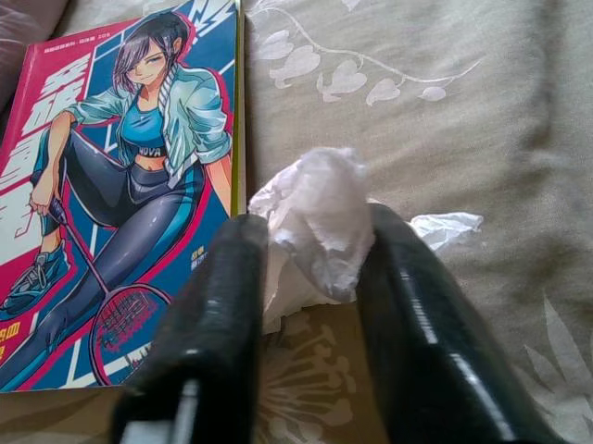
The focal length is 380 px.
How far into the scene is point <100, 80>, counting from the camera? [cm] Close to 18.5 centimeters.
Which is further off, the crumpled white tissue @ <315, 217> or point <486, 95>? Point <486, 95> lies farther out.
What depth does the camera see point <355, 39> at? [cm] Close to 16.9 centimeters.
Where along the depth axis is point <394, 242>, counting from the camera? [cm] It's 7.6 centimeters away.
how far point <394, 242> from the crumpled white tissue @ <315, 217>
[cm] They're about 1.7 centimeters apart.
